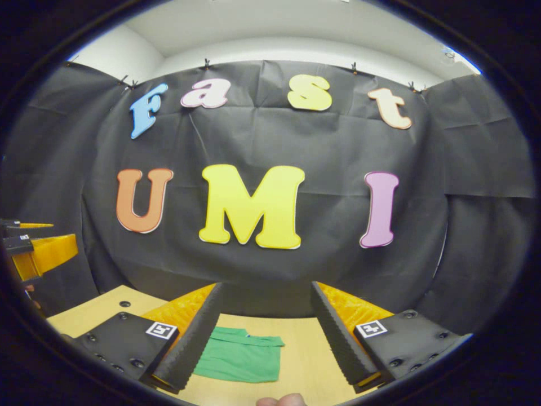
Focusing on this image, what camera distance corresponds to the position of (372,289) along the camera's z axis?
555mm

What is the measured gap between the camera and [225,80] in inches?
25.86

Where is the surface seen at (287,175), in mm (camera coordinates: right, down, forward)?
(57, -105, 590)

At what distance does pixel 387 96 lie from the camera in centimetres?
65.6

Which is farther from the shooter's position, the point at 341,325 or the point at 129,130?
the point at 129,130

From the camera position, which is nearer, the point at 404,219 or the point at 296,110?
the point at 404,219

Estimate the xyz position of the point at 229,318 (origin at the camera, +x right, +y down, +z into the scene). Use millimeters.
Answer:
(-154, 497, 545)

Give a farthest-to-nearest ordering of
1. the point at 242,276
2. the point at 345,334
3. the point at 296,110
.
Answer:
the point at 296,110, the point at 242,276, the point at 345,334

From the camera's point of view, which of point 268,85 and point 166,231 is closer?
point 166,231

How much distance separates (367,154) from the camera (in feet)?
1.984

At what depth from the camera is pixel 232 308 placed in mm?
566

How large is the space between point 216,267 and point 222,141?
1.672 feet

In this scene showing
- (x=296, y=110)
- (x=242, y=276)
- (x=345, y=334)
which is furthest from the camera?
(x=296, y=110)

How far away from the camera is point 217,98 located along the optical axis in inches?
25.21

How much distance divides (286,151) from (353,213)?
335 millimetres

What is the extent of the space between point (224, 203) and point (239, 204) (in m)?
0.050

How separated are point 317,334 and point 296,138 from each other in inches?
32.01

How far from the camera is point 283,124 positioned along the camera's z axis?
0.638m

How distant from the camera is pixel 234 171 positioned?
598 mm

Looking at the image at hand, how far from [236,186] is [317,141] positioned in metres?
0.347

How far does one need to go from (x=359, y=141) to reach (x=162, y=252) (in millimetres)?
897

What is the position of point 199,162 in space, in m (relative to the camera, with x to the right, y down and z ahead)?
(-0.256, -0.167, 0.604)

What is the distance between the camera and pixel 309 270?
558 millimetres
